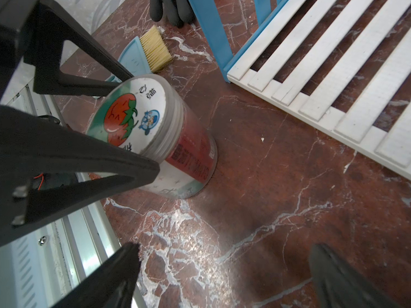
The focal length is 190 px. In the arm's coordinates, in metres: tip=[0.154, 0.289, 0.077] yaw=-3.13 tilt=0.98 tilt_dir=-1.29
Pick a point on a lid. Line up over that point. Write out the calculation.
Lid: pixel (126, 115)
Spot straight below the gripper: (255, 248)
Gap right in the picture ≈ -0.073 m
Gap up in the picture ≈ 0.083 m
Picture right, in the arm's axes = (cos(yaw), sin(yaw)) = (cos(-3.13), sin(-3.13)) = (-1.000, -0.012)
Picture up, in the arm's axes = (-sin(yaw), cos(yaw)) = (0.012, -1.000)
Move = gap right × picture right + gap up × picture up = -0.073 × (-1.000, -0.012) + 0.083 × (0.012, -1.000) = (0.074, -0.082) m
Goal = tip + move = (0.154, 0.289) + (0.074, -0.082) = (0.228, 0.207) m
Distance to move = √(0.074² + (-0.082)²) = 0.110 m
Lined up to begin with (within 0.02 m)? 0.110 ≥ 0.02, so no
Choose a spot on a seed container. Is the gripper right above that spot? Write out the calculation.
Seed container: pixel (184, 154)
Spot straight below the gripper: (255, 248)
Gap right in the picture ≈ -0.040 m
Gap up in the picture ≈ 0.060 m
Picture right, in the arm's axes = (cos(yaw), sin(yaw)) = (cos(-3.13), sin(-3.13)) = (-1.000, -0.012)
Picture up, in the arm's axes = (-sin(yaw), cos(yaw)) = (0.012, -1.000)
Move = gap right × picture right + gap up × picture up = -0.040 × (-1.000, -0.012) + 0.060 × (0.012, -1.000) = (0.041, -0.060) m
Goal = tip + move = (0.154, 0.289) + (0.041, -0.060) = (0.195, 0.229) m
Distance to move = √(0.041² + (-0.060)²) = 0.073 m
Lined up (within 0.02 m)? 0.073 ≥ 0.02, so no
